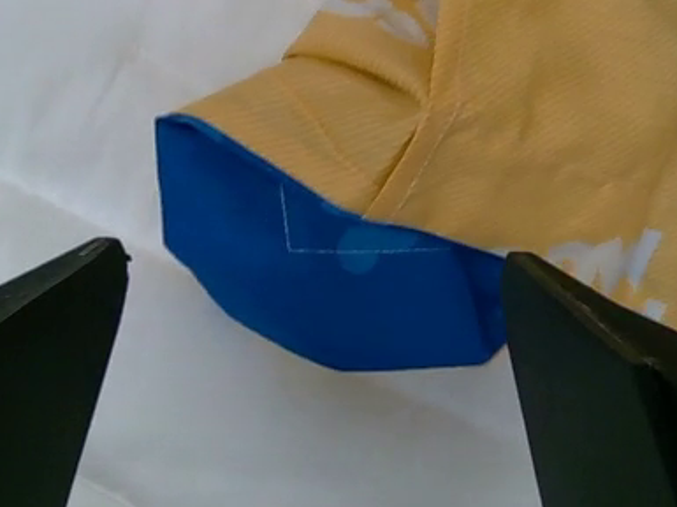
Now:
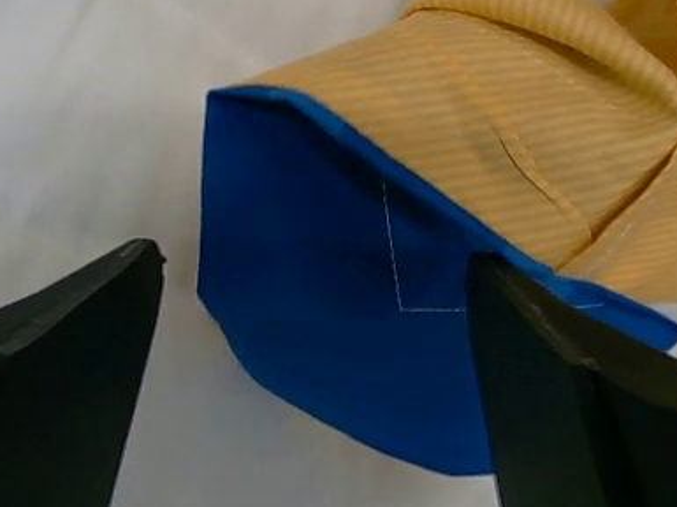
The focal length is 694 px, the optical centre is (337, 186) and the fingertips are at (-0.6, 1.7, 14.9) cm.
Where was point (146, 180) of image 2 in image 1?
[151, 184]
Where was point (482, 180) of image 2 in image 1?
[305, 160]
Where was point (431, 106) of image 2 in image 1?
[275, 118]
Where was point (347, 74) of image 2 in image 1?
[226, 104]
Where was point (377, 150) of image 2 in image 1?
[241, 148]
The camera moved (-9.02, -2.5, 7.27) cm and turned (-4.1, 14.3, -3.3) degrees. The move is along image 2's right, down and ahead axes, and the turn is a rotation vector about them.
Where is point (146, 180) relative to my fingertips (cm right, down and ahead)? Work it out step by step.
In image 1: (151, 184)
Lens distortion: small
With the camera's turn undone = (151, 184) rotated by (4.1, -14.3, 3.3) degrees = (-52, 114)
Disparity in x = -52 − 146 = -198 px
Pixels from centre = -52 − 337 = -389 px
Depth = (focal length × move right − pixels from centre × move ahead) ÷ disparity = (694 × (-9.02) − (-389) × 7.27) ÷ (-198) = (-6259.88 − (-2828.03)) ÷ (-198) = -3431.85 ÷ (-198) = 17.3 cm
Right of the camera = (x − centre x) × depth ÷ focal length = (146 − 337) × 17.3 ÷ 694 = -4.8 cm
Down from the camera = (y − centre y) × depth ÷ focal length = (180 − 186) × 17.3 ÷ 694 = -0.1 cm
From the fingertips = (right, down, depth) − fingertips = (-4.8, -0.1, 17.3) − (-0.6, 1.7, 14.9) = (-4.2, -1.8, 2.4) cm
Between the fingers? no
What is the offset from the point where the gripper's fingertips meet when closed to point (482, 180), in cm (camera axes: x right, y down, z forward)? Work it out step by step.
In image 1: (305, 160)
Lens distortion: small
With the camera's turn undone = (305, 160) rotated by (4.1, -14.3, 3.3) degrees = (128, 100)
Disparity in x = 128 − 482 = -354 px
Pixels from centre = 128 − 337 = -209 px
Depth = (focal length × move right − pixels from centre × move ahead) ÷ disparity = (694 × (-9.02) − (-209) × 7.27) ÷ (-354) = (-6259.88 − (-1519.43)) ÷ (-354) = -4740.45 ÷ (-354) = 13.4 cm
Right of the camera = (x − centre x) × depth ÷ focal length = (482 − 337) × 13.4 ÷ 694 = 2.8 cm
Down from the camera = (y − centre y) × depth ÷ focal length = (180 − 186) × 13.4 ÷ 694 = -0.1 cm
From the fingertips = (right, down, depth) − fingertips = (2.8, -0.1, 13.4) − (-0.6, 1.7, 14.9) = (3.4, -1.8, -1.5) cm
Between the fingers? no
